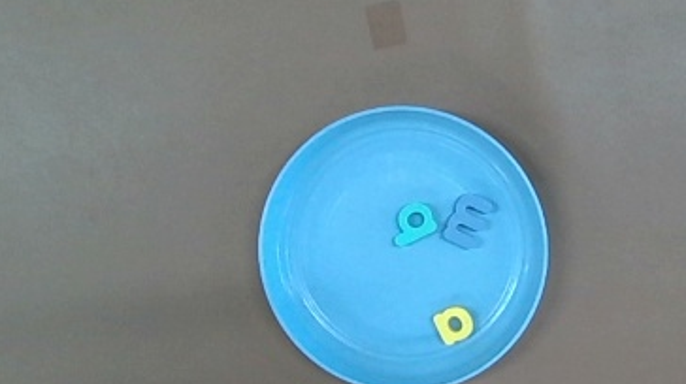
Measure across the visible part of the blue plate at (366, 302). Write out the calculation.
Actual span: about 19.8 cm
Edge pixels: (259, 250), (547, 250)
Apparent span = 547 - 259 = 288 px
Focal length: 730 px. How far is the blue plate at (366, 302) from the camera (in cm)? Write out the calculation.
Depth = focal length * actual span / apparent span = 730 * 19.8 / 288 = 50.2 cm
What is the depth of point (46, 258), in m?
0.530
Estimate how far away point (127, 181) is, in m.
0.521
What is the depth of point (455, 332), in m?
0.521
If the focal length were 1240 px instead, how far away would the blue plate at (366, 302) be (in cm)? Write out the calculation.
Depth = focal length * actual span / apparent span = 1240 * 19.8 / 288 = 85.2 cm
